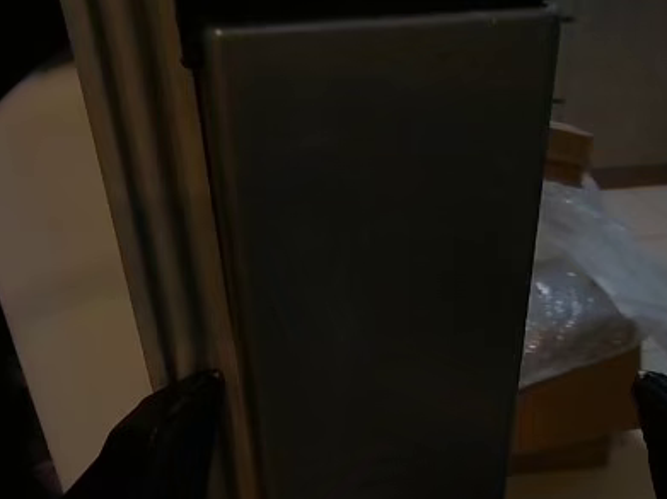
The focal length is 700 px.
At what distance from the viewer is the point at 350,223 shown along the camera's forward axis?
10.4 cm

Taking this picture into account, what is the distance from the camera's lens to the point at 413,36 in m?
0.095

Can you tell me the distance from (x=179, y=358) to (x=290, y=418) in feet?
0.069

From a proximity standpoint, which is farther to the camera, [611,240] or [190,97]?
[611,240]

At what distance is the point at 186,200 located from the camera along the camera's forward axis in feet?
0.348

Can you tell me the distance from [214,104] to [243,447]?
5.8cm

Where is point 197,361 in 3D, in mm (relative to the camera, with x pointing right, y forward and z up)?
(-22, 116, -19)

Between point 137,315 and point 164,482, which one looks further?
point 137,315

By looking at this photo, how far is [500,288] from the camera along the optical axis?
0.114m

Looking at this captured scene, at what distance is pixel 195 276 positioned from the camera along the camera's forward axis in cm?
11.0

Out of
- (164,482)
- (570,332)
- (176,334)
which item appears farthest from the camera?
(570,332)

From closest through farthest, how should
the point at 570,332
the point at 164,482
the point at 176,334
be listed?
1. the point at 164,482
2. the point at 176,334
3. the point at 570,332

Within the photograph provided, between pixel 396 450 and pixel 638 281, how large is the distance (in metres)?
0.949

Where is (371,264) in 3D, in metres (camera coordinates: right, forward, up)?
(0.006, 0.107, -0.002)

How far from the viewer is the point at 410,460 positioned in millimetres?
128

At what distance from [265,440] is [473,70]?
6.8cm

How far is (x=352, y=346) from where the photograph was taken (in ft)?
0.371

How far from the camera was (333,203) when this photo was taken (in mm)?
102

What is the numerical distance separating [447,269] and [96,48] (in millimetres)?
60

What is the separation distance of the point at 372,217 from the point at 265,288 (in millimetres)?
19

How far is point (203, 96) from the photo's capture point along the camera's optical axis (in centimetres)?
9.6

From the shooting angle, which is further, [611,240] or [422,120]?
[611,240]

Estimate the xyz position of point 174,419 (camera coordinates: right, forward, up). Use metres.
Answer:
(-0.021, 0.095, -0.023)
